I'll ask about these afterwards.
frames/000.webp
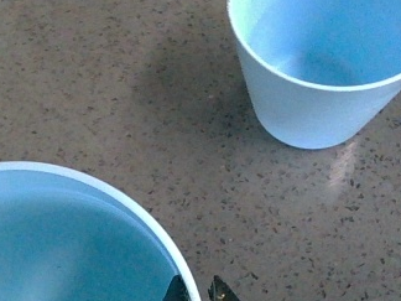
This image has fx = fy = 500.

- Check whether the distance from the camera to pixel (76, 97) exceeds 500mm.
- No
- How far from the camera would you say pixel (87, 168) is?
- The distance from the camera to pixel (87, 168) comes out to 255mm.
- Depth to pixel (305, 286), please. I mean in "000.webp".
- The depth of pixel (305, 286) is 225mm.
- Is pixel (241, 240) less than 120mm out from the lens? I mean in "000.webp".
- No
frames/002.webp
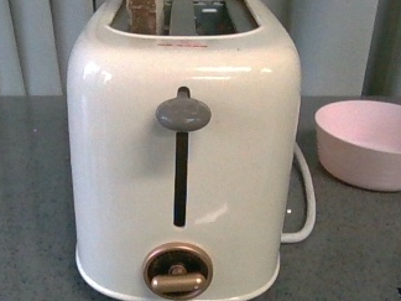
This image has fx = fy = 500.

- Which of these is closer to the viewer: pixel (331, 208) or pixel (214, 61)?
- Measured from the camera, the closer of pixel (331, 208) and pixel (214, 61) is pixel (214, 61).
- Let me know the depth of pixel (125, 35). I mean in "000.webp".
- The image puts pixel (125, 35) at a depth of 282mm.
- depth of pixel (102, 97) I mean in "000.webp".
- Measured from the camera, pixel (102, 97) is 269mm away.
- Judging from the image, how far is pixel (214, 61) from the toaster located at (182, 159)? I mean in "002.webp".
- From pixel (214, 61) to the toaster located at (182, 159) it is 47mm.
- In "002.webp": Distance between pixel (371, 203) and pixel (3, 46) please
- Between pixel (371, 203) and pixel (3, 46), the distance is 452mm.
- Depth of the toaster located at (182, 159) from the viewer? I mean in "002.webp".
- From where the picture was taken, the toaster located at (182, 159) is about 237mm away.
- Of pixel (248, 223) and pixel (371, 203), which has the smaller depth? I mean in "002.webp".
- Between pixel (248, 223) and pixel (371, 203), the lens is nearest to pixel (248, 223).
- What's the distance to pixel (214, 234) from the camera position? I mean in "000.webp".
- Pixel (214, 234) appears at a camera distance of 236mm.
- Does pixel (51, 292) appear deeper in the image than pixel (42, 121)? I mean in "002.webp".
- No
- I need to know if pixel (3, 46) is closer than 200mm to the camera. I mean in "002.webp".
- No
